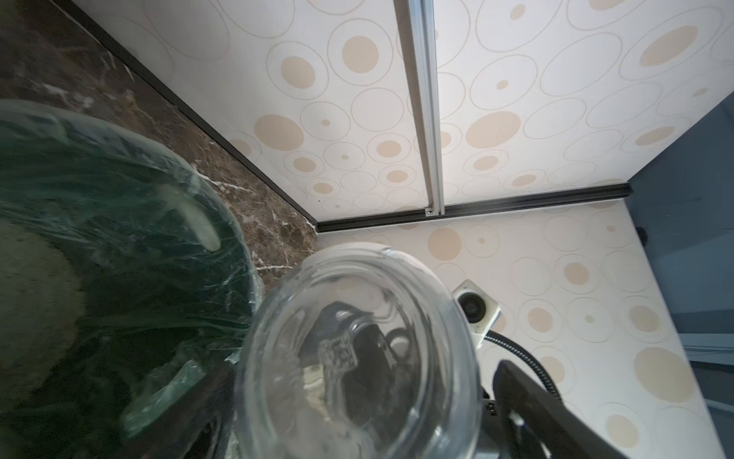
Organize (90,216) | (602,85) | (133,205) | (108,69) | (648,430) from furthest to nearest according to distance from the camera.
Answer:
(648,430) → (602,85) → (108,69) → (90,216) → (133,205)

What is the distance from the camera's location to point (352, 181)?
737 millimetres

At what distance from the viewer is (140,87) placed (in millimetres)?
386

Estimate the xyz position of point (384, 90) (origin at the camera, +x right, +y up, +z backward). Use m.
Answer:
(0.038, 0.238, -0.470)

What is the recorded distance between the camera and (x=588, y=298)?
27.54 inches

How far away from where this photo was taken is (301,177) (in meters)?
0.72

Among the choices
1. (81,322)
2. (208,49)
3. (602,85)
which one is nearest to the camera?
(81,322)

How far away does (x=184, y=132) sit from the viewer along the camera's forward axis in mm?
450

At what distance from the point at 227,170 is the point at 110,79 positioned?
0.21 meters

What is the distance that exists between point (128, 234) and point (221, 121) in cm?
37.9

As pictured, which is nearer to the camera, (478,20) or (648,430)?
(478,20)

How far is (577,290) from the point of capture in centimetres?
71.3

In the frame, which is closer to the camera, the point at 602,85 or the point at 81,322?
the point at 81,322

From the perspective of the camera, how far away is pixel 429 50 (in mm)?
362

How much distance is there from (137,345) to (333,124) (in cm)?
46.0

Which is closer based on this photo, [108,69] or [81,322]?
[81,322]

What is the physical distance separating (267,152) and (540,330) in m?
0.84

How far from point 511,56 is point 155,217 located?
0.51 metres

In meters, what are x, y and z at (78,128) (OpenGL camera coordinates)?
(-0.133, 0.044, -0.120)

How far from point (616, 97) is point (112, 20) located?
83.5 centimetres

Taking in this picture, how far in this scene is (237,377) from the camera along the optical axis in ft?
0.26

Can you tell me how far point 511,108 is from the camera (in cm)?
49.9

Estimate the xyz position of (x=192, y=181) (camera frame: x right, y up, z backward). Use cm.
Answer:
(-11.7, 3.1, -17.5)
